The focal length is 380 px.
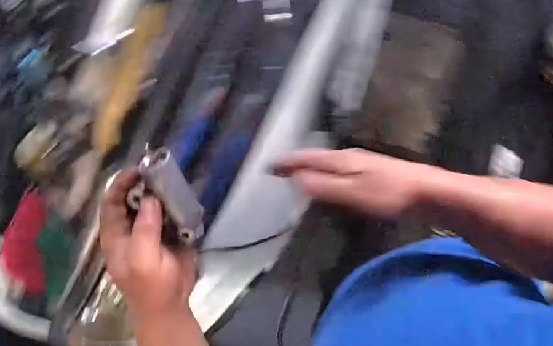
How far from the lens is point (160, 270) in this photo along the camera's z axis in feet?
0.97

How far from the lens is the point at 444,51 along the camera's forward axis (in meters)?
1.12

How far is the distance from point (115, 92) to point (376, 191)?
14.28 inches

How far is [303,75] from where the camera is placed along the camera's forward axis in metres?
0.58

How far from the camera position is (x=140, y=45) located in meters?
0.47

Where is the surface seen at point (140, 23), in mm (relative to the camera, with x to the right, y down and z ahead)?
(-191, -195, 462)

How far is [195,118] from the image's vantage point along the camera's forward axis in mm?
509

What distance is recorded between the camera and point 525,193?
30.1 centimetres

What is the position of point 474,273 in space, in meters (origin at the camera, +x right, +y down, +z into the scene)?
(0.187, 0.101, 0.321)

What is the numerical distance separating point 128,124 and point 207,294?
33.2 cm

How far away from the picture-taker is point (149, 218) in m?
0.30

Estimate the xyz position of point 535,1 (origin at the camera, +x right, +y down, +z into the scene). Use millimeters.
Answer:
(928, -625, 1039)

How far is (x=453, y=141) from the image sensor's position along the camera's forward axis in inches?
44.78

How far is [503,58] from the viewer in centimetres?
112.5
